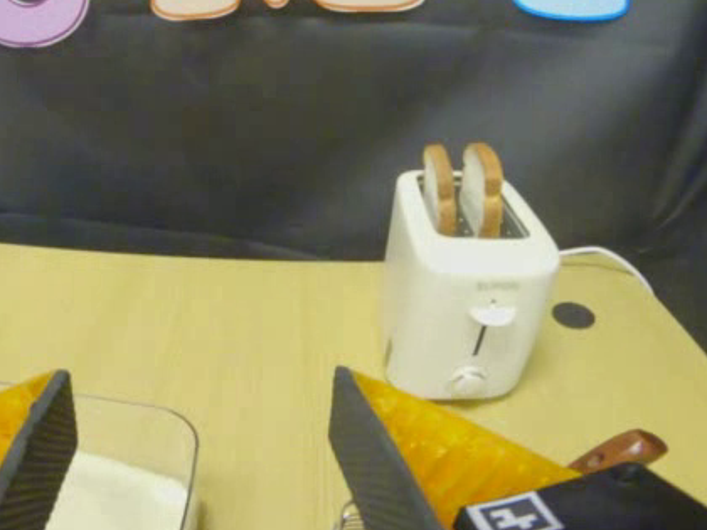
**Question:** in the picture how much farther away pixel (411, 123) is than pixel (539, 315)
[cm] Roughly is fine.
**Answer:** 30 centimetres.

**Question:** camera to pixel (497, 340) distance pls
[cm] Roughly is fine.
**Answer:** 44 centimetres.

**Question:** Compute the depth of pixel (248, 399) in camera coordinates. [cm] Roughly is fine.
**Answer:** 48 centimetres.

**Question:** How far away from the viewer does pixel (175, 98) sit? [cm] Roughly is fine.
**Answer:** 70 centimetres.

**Question:** Which one's further back, pixel (256, 409) or pixel (152, 54)?
**Answer:** Pixel (152, 54).

